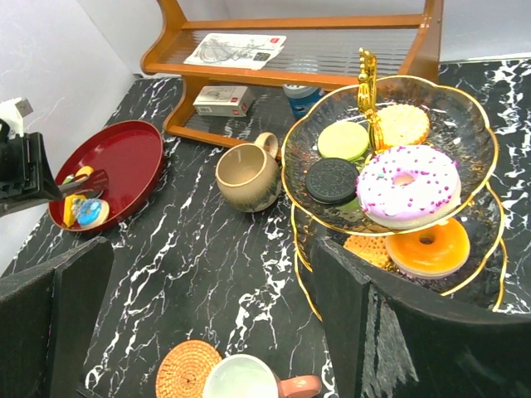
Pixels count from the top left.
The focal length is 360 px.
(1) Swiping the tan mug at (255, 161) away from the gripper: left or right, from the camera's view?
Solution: right
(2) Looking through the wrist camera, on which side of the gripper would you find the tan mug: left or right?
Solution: right
